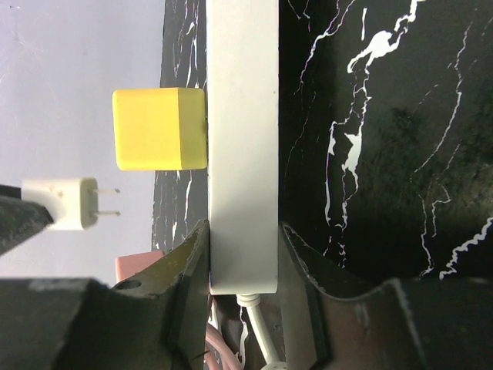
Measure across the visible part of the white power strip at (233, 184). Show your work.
Physical size ~ 3.0 cm
Edge pixels: (208, 185), (277, 184)
Apparent size = sqrt((277 - 208)**2 + (185 - 184)**2) = 69 px
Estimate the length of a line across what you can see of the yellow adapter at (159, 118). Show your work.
Physical size ~ 4.1 cm
Edge pixels: (158, 88), (161, 170)
Apparent size = sqrt((161 - 158)**2 + (170 - 88)**2) = 82 px
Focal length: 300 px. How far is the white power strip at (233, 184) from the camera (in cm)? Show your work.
Distance from the camera = focal length * physical size / apparent size = 300 * 3.0 / 69 = 13.0 cm
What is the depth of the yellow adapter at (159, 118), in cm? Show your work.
Distance from the camera = focal length * physical size / apparent size = 300 * 4.1 / 82 = 15.0 cm
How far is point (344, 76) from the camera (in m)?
0.12
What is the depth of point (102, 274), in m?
0.53
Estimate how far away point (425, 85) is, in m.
0.09
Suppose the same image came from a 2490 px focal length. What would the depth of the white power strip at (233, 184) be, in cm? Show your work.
Distance from the camera = focal length * physical size / apparent size = 2490 * 3.0 / 69 = 108.3 cm
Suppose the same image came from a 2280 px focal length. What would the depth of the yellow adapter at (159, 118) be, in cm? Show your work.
Distance from the camera = focal length * physical size / apparent size = 2280 * 4.1 / 82 = 114.0 cm
